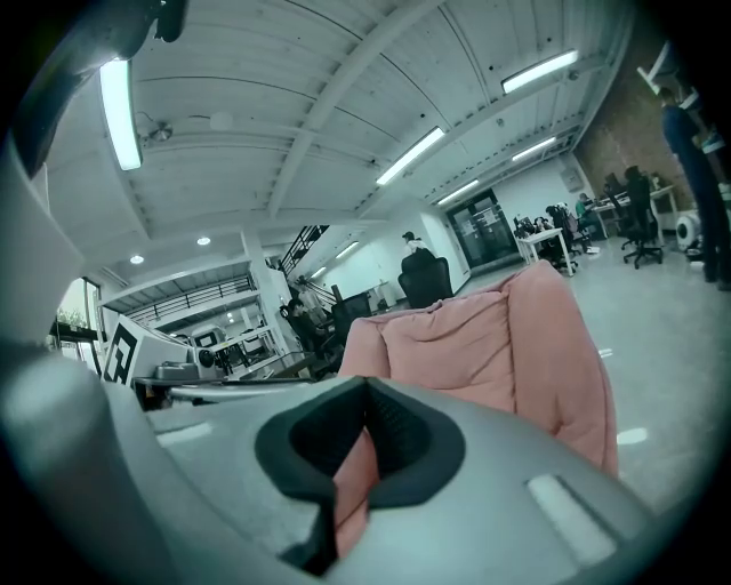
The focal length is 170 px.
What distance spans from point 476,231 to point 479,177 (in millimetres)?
1508

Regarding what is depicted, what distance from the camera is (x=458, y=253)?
461.1cm

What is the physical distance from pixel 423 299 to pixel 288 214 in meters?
2.823

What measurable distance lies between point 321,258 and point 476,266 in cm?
453.7

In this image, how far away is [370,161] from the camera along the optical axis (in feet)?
8.130

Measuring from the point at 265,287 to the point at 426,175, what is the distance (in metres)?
4.001

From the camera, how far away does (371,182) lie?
122.05 inches

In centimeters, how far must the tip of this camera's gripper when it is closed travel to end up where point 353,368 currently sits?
45.3

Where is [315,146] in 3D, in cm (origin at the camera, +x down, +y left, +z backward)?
(-191.3, 66.2, -180.8)

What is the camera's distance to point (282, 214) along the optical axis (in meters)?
2.811

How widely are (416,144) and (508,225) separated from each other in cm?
384.8

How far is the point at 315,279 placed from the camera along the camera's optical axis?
204.24 inches

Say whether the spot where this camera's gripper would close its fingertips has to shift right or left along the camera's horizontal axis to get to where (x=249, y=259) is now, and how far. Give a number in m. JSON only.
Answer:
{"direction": "left", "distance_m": 1.473}

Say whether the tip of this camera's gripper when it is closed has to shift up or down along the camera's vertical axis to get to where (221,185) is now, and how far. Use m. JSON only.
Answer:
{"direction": "up", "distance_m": 1.465}

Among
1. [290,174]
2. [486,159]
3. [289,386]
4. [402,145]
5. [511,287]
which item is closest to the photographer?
[289,386]

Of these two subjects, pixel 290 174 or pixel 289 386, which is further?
pixel 290 174

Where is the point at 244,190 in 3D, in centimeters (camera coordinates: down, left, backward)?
(-147.6, 174.5, -195.6)

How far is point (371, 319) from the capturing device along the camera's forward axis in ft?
2.081

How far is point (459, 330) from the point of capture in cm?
39.6

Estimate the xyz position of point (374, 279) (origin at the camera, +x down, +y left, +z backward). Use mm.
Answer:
(-366, -209, -4671)

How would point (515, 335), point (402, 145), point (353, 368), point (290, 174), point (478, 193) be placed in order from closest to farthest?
1. point (515, 335)
2. point (353, 368)
3. point (290, 174)
4. point (402, 145)
5. point (478, 193)

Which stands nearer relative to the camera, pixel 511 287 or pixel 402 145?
pixel 511 287

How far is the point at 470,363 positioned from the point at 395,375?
23.0 cm

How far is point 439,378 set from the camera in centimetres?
41.4

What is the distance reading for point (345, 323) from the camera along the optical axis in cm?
195.0

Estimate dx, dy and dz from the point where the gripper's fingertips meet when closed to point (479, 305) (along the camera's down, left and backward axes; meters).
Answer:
(-0.021, -0.285, -0.274)

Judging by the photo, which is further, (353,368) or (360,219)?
(360,219)
